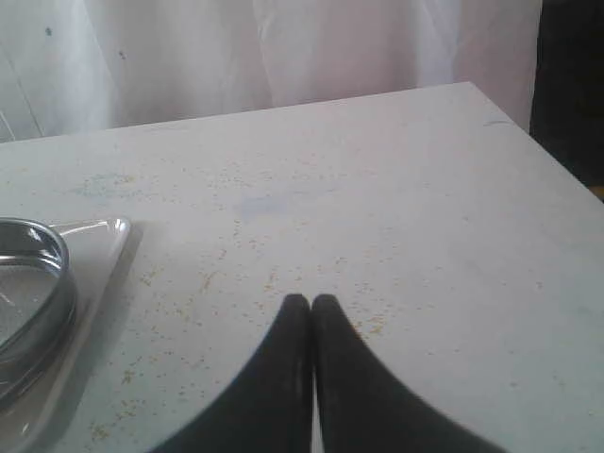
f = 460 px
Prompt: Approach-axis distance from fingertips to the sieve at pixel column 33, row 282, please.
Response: 25.6 centimetres

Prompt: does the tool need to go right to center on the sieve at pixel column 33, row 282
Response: no

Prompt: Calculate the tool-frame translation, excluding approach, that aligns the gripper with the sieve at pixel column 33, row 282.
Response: 22.7 centimetres to the left, 12.7 centimetres down

